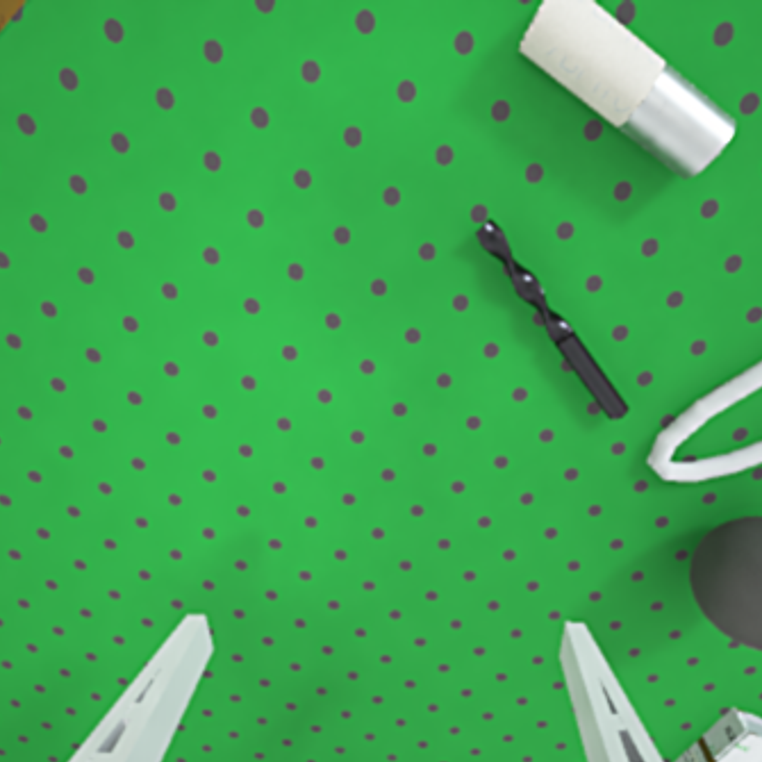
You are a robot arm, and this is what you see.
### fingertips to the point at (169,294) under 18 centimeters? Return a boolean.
true

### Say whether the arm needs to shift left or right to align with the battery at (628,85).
right

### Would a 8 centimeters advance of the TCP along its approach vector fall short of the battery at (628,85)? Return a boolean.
false

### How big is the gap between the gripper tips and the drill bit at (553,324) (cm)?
9.3 centimeters

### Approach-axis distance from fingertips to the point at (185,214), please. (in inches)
2.2 inches

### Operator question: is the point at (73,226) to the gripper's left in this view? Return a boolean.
true

